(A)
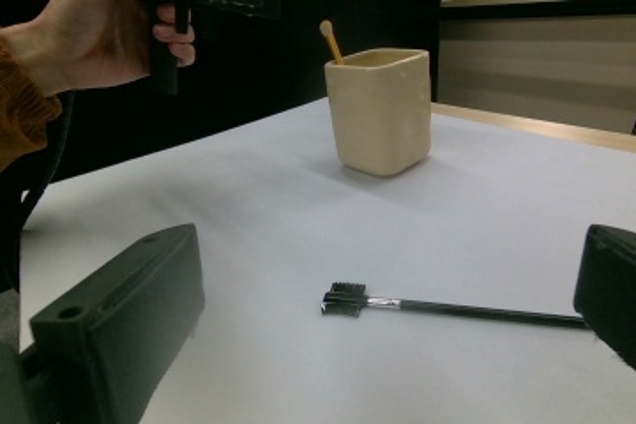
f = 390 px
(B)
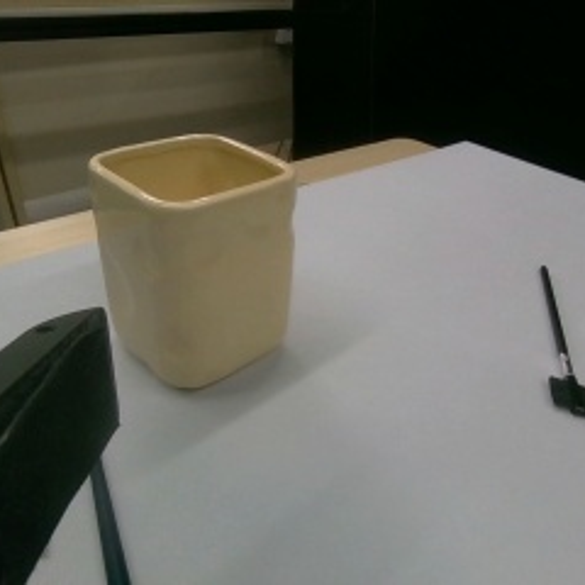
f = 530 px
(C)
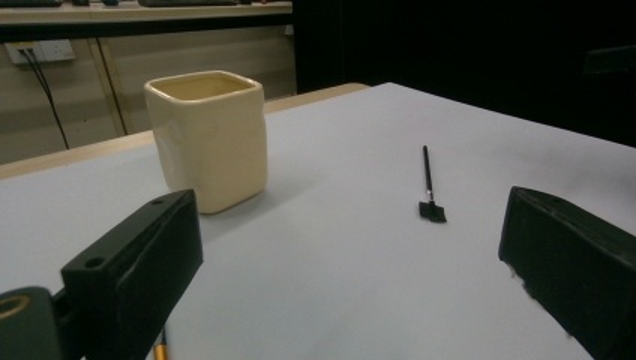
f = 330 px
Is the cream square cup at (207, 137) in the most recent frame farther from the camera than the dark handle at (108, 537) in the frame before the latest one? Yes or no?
Yes
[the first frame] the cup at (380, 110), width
0.098 meters
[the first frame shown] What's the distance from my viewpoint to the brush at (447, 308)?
0.226 meters
